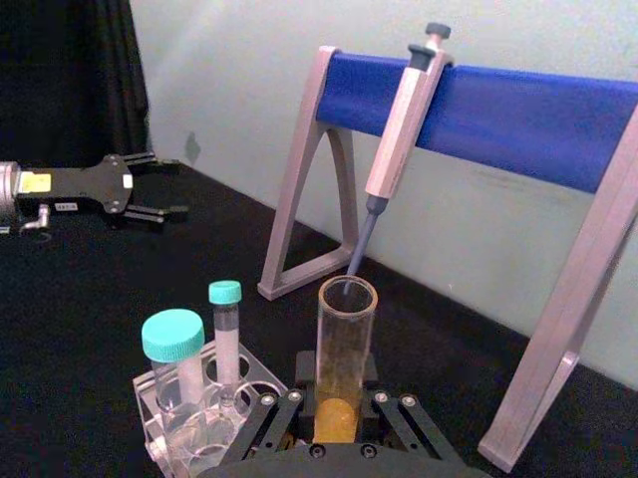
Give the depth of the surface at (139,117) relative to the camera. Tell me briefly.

Depth: 94.1 cm.

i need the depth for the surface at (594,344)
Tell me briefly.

Depth: 38.9 cm.

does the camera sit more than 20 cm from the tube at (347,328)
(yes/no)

no

